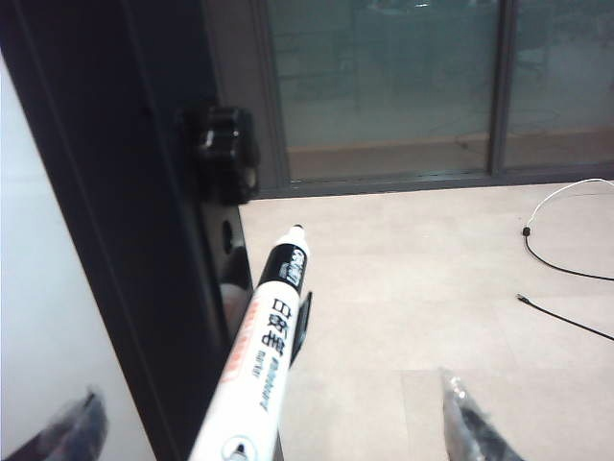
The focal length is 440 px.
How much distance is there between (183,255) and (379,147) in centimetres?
217.8

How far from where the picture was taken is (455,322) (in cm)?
136.4

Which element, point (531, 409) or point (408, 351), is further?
point (408, 351)

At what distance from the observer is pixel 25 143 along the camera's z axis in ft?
0.319

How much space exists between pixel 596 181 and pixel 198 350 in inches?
100.36

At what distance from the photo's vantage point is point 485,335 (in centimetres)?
130.1

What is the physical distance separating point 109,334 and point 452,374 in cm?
120.6

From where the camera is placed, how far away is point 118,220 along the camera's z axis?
0.087m

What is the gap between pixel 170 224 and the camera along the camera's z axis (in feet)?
0.284

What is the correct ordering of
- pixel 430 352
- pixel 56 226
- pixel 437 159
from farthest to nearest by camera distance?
pixel 437 159 → pixel 430 352 → pixel 56 226

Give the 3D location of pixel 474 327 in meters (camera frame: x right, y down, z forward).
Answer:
(0.493, 0.301, 1.335)

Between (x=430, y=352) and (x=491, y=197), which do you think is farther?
(x=491, y=197)

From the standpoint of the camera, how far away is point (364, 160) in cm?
223.4

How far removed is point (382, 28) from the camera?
1.940 m

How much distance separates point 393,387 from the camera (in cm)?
116.1

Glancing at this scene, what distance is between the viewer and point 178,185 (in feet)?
0.275

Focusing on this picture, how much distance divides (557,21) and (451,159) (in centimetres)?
73.0

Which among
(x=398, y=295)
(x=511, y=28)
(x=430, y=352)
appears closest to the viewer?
(x=430, y=352)

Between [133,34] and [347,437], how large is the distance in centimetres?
111.1

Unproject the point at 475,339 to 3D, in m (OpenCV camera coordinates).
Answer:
(0.481, 0.325, 1.292)

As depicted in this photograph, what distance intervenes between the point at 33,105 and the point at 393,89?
212.4 cm

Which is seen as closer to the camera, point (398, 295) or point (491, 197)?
point (398, 295)

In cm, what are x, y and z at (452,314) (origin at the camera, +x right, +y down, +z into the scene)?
(44.7, 27.3, 139.8)
